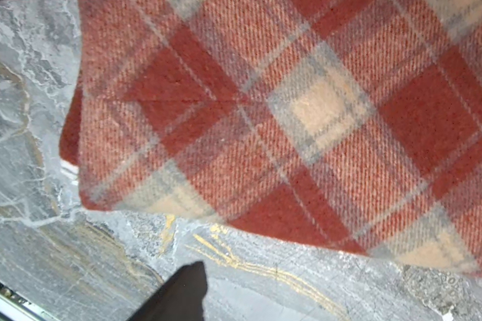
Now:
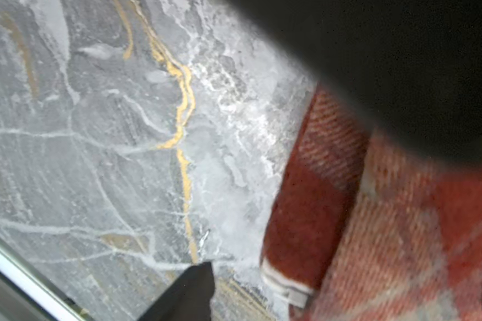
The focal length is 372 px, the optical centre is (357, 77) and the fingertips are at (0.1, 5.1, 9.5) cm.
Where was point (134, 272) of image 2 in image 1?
[19, 234]
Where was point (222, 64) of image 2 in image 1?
[42, 66]
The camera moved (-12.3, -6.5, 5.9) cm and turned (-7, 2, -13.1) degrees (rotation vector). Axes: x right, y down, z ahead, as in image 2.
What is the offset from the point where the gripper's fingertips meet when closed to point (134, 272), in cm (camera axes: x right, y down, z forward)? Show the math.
In image 1: (19, 234)
Lens distortion: small
Without the rotation = (19, 234) rotated by (7, -2, 13.1) degrees = (-17, 107)
Shift in y = 107 - 272 = -165 px
Pixels from centre = 107 - 77 = 30 px
Depth = (focal length · move down - pixels from centre · move ahead) / shift = (372 · (-6.5) - 30 · 5.9) / (-165) = (-2418 - 177) / (-165) = -2595 / (-165) = 15.7 cm
Right of the camera ≈ -9.4 cm
Down from the camera ≈ 7.8 cm
From the fingertips = (right, down, depth) - fingertips = (-9.4, 7.8, 15.7) - (0.1, 5.1, 9.5) = (-9.5, 2.7, 6.2) cm
Between the fingers? no
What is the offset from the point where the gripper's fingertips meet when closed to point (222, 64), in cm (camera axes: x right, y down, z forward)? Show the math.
In image 1: (42, 66)
Lens distortion: small
Without the rotation = (42, 66) rotated by (7, -2, 13.1) degrees = (28, -58)
Shift in x = 28 - 222 = -194 px
Pixels from centre = 28 - 357 = -329 px
Depth = (focal length · move right - pixels from centre · move ahead) / shift = (372 · (-12.3) - (-329) · 5.9) / (-194) = (-4575.6 - (-1941.1)) / (-194) = -2634.5 / (-194) = 13.6 cm
Right of the camera = (x - centre x) · depth / focal length = (222 - 357) · 13.6 / 372 = -4.9 cm
Down from the camera = (y - centre y) · depth / focal length = (64 - 77) · 13.6 / 372 = -0.5 cm
From the fingertips = (right, down, depth) - fingertips = (-4.9, -0.5, 13.6) - (0.1, 5.1, 9.5) = (-5.0, -5.6, 4.1) cm
Between the fingers? no
